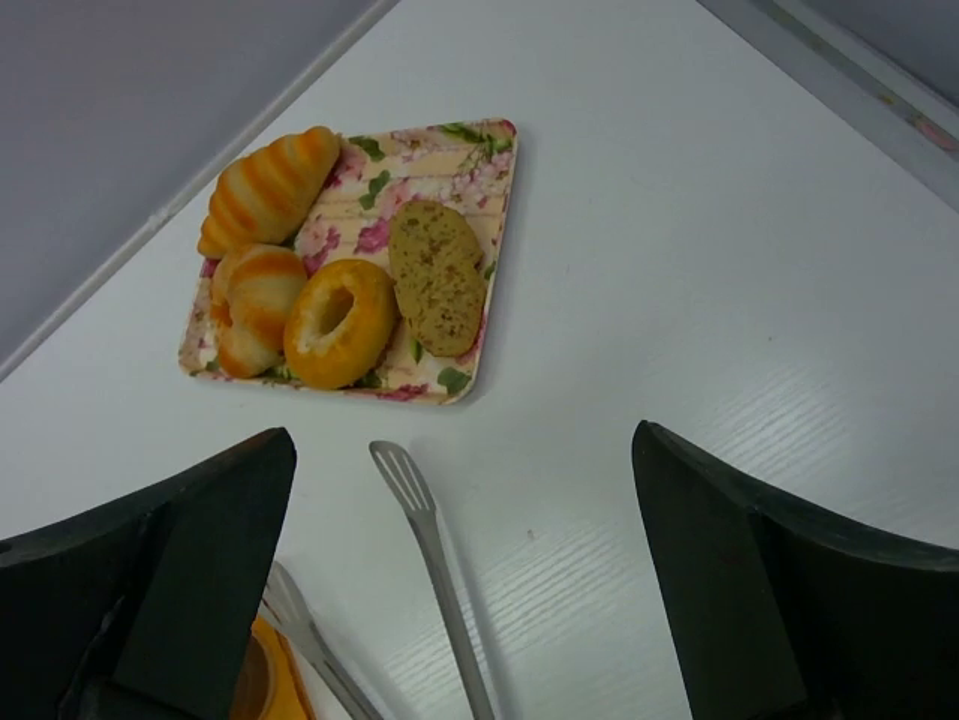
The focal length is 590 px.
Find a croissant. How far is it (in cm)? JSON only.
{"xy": [270, 183], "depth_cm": 46.8}
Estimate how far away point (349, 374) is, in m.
0.402
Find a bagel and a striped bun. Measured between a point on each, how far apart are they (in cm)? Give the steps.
Bagel: pixel (339, 323), depth: about 43.4 cm
Striped bun: pixel (252, 300), depth: about 43.8 cm
Offset across the image: about 6.8 cm
Depth offset = 43.8 - 43.4 = 0.4 cm
Total distance = sqrt(offset across the image^2 + depth offset^2) = sqrt(6.8^2 + 0.4^2) = 6.8 cm
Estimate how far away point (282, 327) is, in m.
0.438
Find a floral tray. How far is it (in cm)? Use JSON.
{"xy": [498, 150], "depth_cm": 42.9}
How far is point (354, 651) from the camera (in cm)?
37.9
